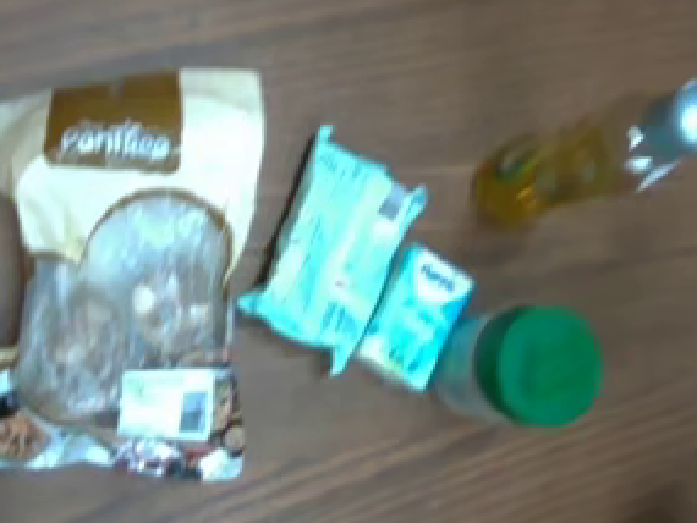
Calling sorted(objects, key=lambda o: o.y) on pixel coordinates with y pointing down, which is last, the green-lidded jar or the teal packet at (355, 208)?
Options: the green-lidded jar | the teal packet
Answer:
the green-lidded jar
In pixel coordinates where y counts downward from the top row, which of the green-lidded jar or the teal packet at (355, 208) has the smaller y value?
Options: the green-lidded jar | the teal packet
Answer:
the teal packet
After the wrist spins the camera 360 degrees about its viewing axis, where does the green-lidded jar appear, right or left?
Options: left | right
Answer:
right
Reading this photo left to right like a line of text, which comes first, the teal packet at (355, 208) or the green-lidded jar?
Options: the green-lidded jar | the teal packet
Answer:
the teal packet
